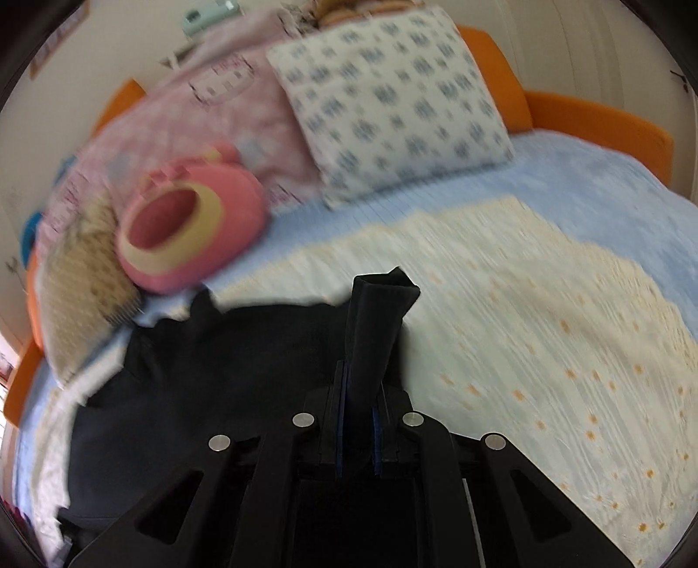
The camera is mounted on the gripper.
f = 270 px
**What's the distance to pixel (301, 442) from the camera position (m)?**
roughly 0.072 m

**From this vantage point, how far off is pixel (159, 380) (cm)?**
roughly 23.4 cm

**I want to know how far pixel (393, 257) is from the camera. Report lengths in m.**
roughly 0.278 m

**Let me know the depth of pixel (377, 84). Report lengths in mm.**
roughly 322 mm

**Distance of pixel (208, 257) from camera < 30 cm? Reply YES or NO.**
NO

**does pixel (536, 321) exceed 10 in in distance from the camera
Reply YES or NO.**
NO

